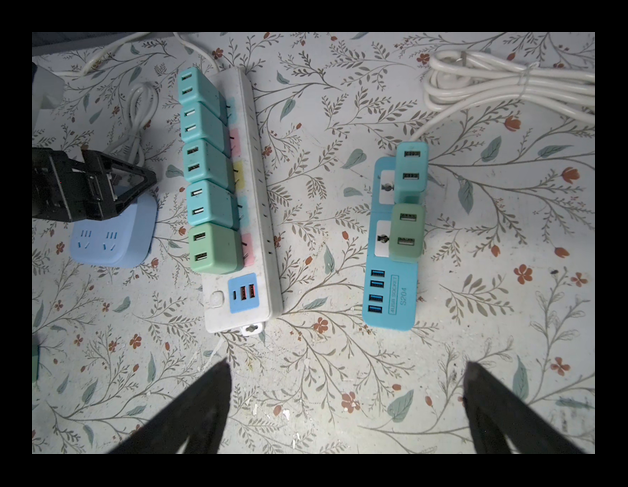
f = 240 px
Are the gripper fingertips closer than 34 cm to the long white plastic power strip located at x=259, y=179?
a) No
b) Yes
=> b
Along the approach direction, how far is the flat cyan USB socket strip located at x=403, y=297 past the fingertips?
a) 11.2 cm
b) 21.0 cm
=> a
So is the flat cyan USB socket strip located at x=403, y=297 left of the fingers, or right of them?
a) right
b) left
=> a
